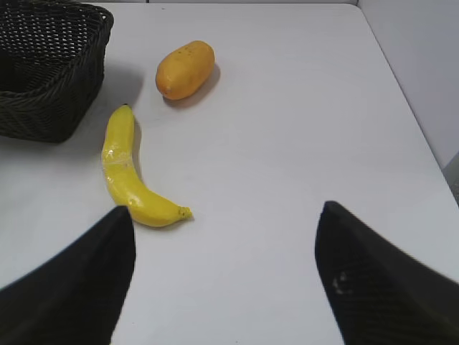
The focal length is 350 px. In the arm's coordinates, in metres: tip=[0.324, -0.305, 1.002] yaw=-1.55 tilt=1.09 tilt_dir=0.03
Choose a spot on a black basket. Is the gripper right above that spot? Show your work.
Black basket: at (64, 86)
Spot straight below the gripper: below the image
Gap right in the image ~ -0.156 m
Gap up in the image ~ 0.215 m
Image right, in the arm's axes = (cos(yaw), sin(yaw)) = (cos(-1.55), sin(-1.55)) = (0.021, -1.000)
Image up, in the arm's axes = (-sin(yaw), cos(yaw)) = (1.000, 0.021)
Move = gap right * image right + gap up * image up = -0.156 * (0.021, -1.000) + 0.215 * (1.000, 0.021) = (0.212, 0.161) m
New position = tip + move = (0.324, -0.305) + (0.212, 0.161) = (0.536, -0.144) m
Distance to move = sqrt(0.212**2 + 0.161**2) = 0.266 m
Lined up (within 0.02 m)? 0.266 >= 0.02, so no
